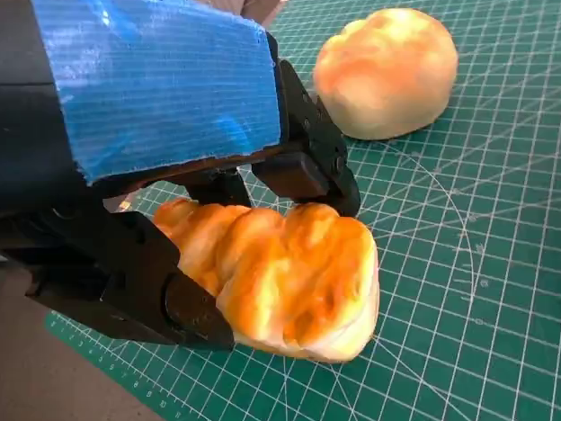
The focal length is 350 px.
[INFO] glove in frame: no
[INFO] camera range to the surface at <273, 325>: 11 cm
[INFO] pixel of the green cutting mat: <459, 291>
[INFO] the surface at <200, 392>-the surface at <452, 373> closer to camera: the surface at <452, 373>
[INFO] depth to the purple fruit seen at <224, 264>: can't see any purple fruit
